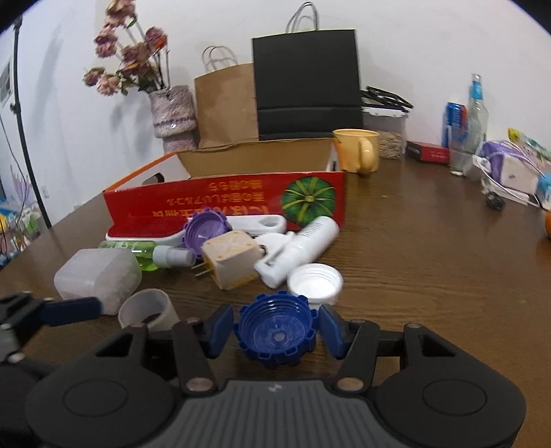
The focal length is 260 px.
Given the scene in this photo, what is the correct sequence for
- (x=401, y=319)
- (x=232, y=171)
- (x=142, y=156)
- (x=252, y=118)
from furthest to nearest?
1. (x=142, y=156)
2. (x=252, y=118)
3. (x=232, y=171)
4. (x=401, y=319)

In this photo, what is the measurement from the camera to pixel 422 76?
0.49m

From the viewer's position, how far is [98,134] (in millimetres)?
838

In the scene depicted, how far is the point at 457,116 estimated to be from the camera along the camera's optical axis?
0.48 metres

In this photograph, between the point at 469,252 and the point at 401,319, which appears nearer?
the point at 401,319

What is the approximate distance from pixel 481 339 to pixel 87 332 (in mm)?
337

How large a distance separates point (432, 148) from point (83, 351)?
2.391ft

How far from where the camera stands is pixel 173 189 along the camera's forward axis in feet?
0.94

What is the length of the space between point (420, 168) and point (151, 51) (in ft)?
2.42

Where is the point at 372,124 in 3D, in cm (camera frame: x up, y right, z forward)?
(29.2, 22.5, 52.6)

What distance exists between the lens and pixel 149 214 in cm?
31.1

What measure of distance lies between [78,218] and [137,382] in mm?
579

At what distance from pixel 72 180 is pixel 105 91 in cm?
81.6

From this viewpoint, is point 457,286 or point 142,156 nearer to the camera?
point 457,286

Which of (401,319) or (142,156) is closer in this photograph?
(401,319)

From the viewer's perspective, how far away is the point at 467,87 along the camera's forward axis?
1.488 ft

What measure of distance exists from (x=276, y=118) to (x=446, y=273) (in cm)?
52.5

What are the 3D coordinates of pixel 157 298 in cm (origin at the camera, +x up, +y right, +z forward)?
(-4.0, -9.6, 18.9)

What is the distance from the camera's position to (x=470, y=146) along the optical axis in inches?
17.55

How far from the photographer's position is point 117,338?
0.243 ft

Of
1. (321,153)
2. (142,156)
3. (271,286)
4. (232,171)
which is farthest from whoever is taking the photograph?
(142,156)

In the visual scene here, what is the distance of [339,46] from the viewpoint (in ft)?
1.42

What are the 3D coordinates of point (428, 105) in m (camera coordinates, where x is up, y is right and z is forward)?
(0.393, 0.416, 0.532)
